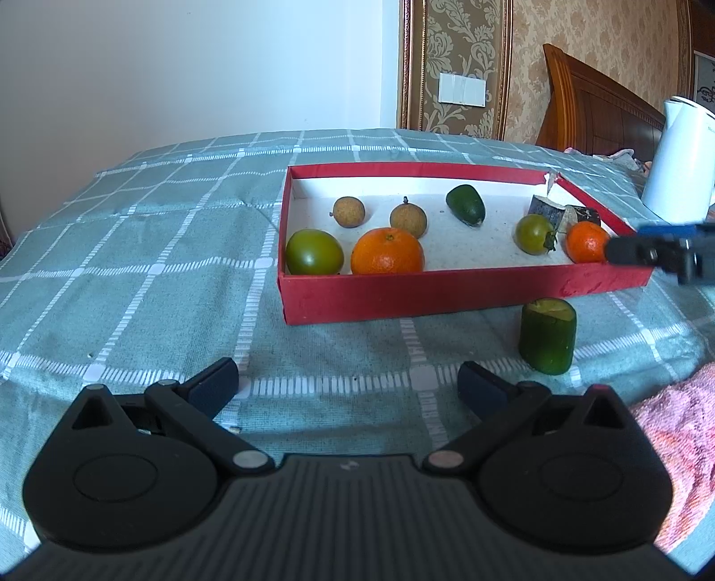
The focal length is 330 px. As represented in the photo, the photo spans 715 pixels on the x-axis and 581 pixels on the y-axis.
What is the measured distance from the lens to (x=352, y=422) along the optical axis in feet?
0.444

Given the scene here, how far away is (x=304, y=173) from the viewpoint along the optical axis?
314 mm

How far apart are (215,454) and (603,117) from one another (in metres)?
1.656

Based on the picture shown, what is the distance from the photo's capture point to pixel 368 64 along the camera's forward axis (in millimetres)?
786

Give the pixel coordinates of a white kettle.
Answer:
[679,161]

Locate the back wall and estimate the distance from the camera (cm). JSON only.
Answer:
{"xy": [460, 172], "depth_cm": 33.3}

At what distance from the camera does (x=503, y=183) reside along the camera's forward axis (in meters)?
0.342

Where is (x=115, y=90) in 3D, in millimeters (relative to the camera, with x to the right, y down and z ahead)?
(-598, -493, 593)

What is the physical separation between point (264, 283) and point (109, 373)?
116 mm

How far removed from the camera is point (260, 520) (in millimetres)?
43

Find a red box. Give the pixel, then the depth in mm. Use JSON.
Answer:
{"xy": [447, 293], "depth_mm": 179}

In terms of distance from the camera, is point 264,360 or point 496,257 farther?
point 496,257

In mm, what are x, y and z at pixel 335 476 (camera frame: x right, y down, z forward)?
(-2, 37, 56)

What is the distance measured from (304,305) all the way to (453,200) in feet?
0.576

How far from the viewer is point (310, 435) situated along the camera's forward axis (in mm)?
130

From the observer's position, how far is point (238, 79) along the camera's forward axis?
2.316ft

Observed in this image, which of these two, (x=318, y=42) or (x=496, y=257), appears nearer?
(x=496, y=257)

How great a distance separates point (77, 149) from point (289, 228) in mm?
836

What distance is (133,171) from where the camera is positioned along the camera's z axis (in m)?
0.458

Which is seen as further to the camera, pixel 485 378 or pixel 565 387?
pixel 565 387

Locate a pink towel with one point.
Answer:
[679, 429]

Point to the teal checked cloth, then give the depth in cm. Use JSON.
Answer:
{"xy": [134, 277], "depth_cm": 21.8}
